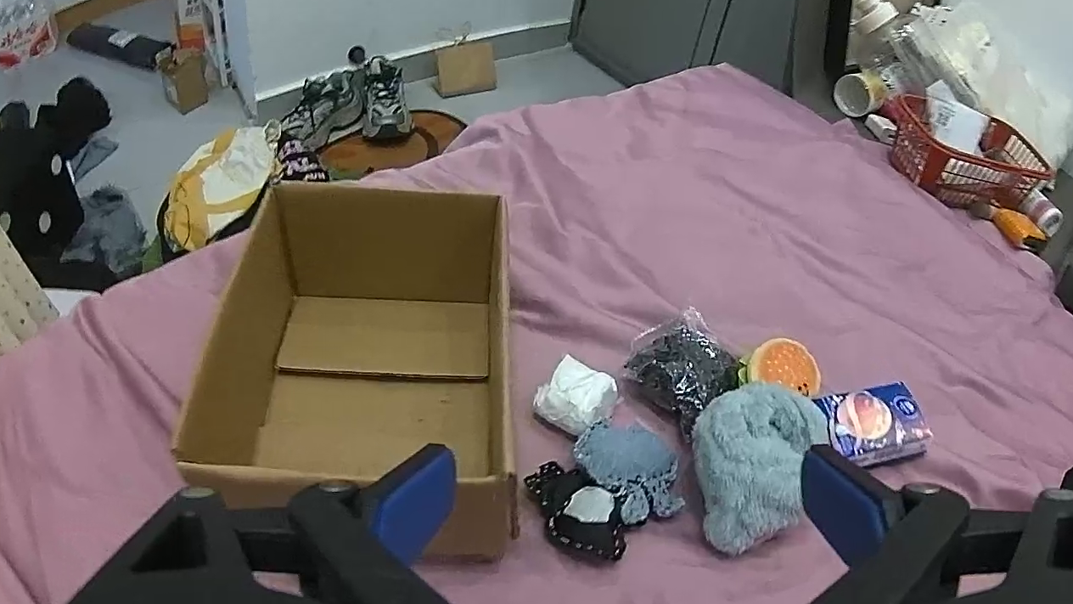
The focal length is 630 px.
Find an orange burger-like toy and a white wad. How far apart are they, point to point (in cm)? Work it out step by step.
Orange burger-like toy: at (783, 365), depth ≈ 37.5 cm
White wad: at (575, 395), depth ≈ 35.0 cm
Offset in the image plane ≈ 12.5 cm
Depth offset = 37.5 − 35.0 = 2.5 cm
Distance = √(offset in the image plane² + depth offset²) = √(12.5² + 2.5²) = 12.7 cm
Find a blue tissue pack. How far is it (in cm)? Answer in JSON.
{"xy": [880, 425], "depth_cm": 35.9}
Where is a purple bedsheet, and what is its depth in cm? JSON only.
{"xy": [766, 221], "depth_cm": 51.9}
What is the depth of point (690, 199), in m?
0.519
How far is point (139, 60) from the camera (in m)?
1.191
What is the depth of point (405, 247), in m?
0.368
